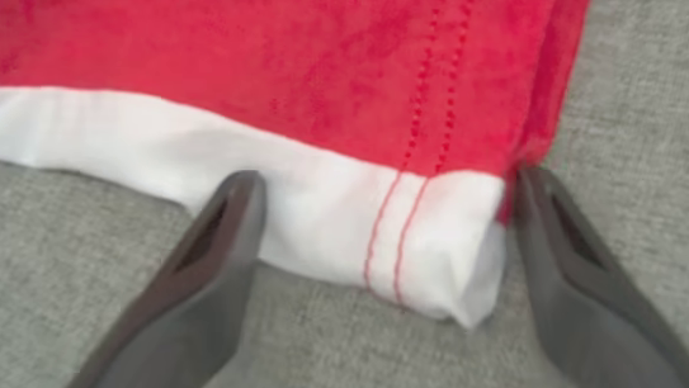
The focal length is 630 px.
how far away is point (230, 294) from the camera in this shot
Measure in centimeters.
=> 8.9
What is the depth value of point (74, 209)? Measure in centimeters.
=> 11.9
How far does point (557, 113) lie from the point of view of this shot? Measure in centimeters.
=> 9.8
I want to know how far point (543, 208) is from the camera. Measure in centimeters.
=> 8.7
Point (597, 268) is how far from the camera? Measure in centimeters.
=> 8.0
Quick one: depth of point (282, 249)? Measure in centimeters.
=> 10.3
Tell me if point (670, 121) is nearer to the camera than 6 cm.
=> No
How far apart are point (230, 294) and point (74, 209) in real space, point to point? Measure in centimeters.
=> 4.7
